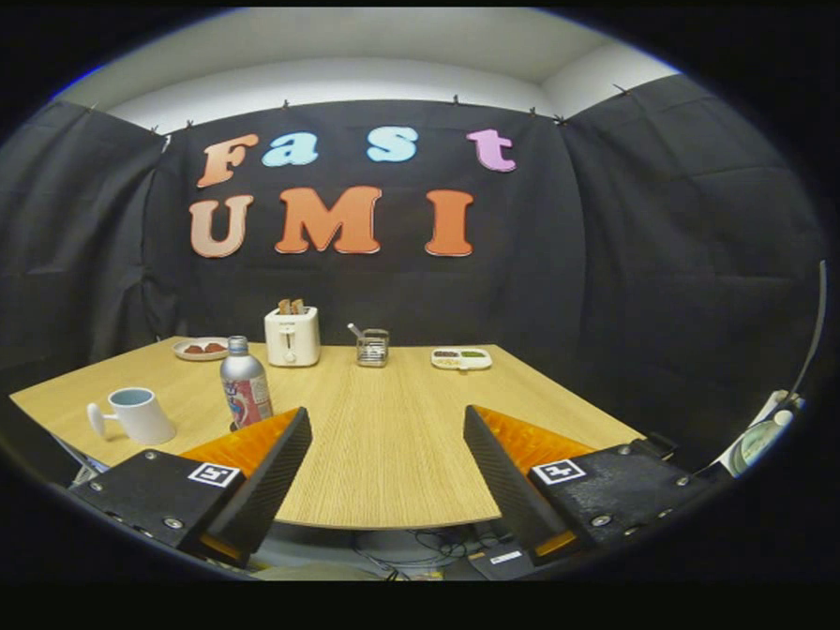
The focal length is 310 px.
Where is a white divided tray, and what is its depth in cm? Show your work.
Pixel: (462, 357)
Endpoints: (430, 358), (491, 360)
Apparent span = √((491 − 430)² + (360 − 358)²) = 61 px
Physical span ≈ 16.7 cm
Distance from the camera = focal length × physical span ÷ apparent span = 310 × 16.7 ÷ 61 = 84.9 cm
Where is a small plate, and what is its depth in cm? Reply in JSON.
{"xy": [202, 349], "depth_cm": 79.7}
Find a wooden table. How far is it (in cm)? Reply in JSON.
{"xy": [389, 444], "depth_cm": 41.4}
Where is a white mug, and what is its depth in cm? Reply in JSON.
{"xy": [139, 414], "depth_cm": 27.8}
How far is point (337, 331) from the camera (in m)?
1.01
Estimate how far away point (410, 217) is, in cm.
93.7
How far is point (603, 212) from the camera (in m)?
0.76
